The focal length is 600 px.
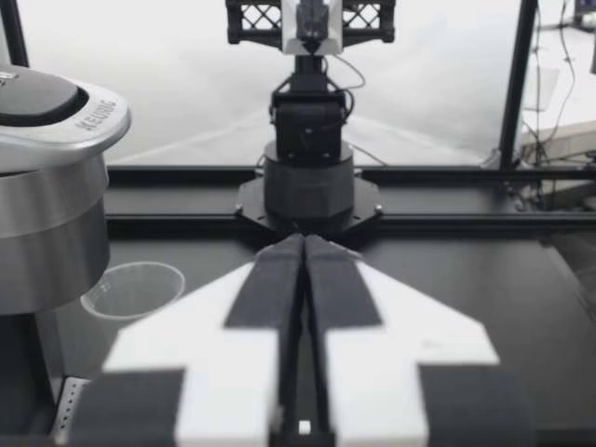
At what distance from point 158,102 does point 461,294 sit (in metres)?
0.607

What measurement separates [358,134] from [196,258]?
1.416 ft

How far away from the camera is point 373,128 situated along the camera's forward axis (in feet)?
3.420

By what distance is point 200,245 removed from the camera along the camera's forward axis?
75.4cm

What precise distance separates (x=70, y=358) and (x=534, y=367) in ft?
1.441

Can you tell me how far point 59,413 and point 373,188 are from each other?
0.497m

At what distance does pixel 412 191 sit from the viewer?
886mm

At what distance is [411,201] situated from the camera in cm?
85.7

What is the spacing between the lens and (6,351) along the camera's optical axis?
40.4cm

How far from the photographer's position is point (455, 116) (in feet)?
3.366

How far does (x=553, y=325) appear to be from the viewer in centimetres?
60.5

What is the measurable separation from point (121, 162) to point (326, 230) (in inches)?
18.35

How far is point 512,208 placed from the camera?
2.745ft

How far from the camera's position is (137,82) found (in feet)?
3.192

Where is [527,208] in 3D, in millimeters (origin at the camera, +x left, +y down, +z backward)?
(-306, -18, -863)

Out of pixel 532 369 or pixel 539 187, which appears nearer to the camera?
pixel 532 369

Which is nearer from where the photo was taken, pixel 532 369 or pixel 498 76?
pixel 532 369

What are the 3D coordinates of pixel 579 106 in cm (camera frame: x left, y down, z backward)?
(-55.4, -24.1, -125.2)

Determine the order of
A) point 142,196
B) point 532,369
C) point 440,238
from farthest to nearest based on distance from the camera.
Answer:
point 142,196
point 440,238
point 532,369

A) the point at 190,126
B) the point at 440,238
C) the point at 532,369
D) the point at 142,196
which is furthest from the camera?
the point at 190,126

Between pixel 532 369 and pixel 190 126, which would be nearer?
pixel 532 369

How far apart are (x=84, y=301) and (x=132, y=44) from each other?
1.814ft

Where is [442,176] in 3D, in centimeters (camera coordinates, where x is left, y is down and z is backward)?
(-19.5, -6.8, -92.0)
